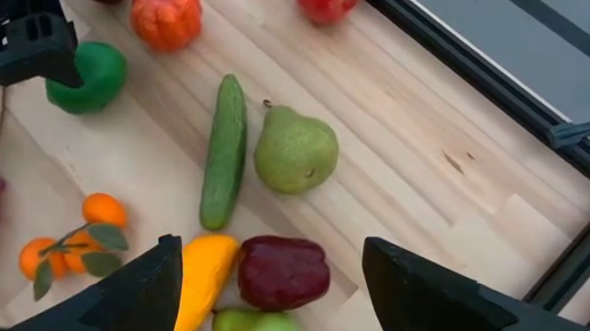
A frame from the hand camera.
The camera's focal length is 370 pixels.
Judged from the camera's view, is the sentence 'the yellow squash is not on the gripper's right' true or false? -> true
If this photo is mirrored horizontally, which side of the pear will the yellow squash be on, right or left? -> right
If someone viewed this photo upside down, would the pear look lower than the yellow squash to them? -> yes
